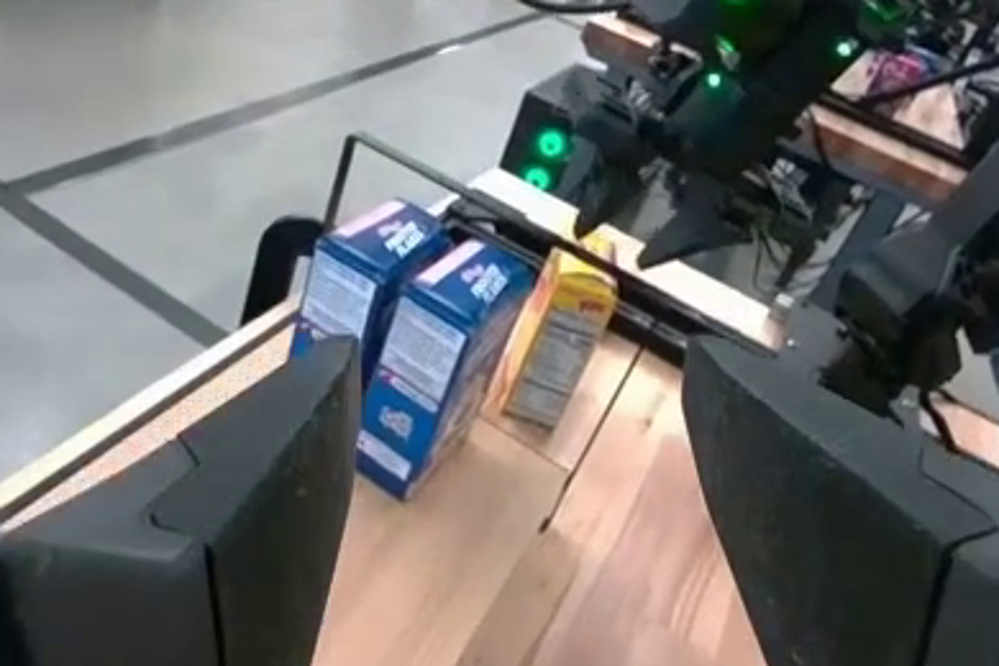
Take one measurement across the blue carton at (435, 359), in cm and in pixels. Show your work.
Physical span ≈ 13.9 cm
Edges: (381, 487), (485, 244)
Span in the image = √((485 - 381)² + (487 - 244)²) = 264 px
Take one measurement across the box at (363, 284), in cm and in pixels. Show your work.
Physical span ≈ 4.5 cm
Edges: (313, 255), (393, 302)
Span in the image = √((393 - 313)² + (302 - 255)²) = 93 px
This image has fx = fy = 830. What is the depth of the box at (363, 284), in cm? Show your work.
Distance from the camera = focal length × physical span / span in the image = 830 × 4.5 / 93 = 40.2 cm
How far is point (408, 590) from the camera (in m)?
0.396
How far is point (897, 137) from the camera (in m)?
1.635
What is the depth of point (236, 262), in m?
2.058
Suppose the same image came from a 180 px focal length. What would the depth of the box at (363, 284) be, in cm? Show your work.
Distance from the camera = focal length × physical span / span in the image = 180 × 4.5 / 93 = 8.7 cm
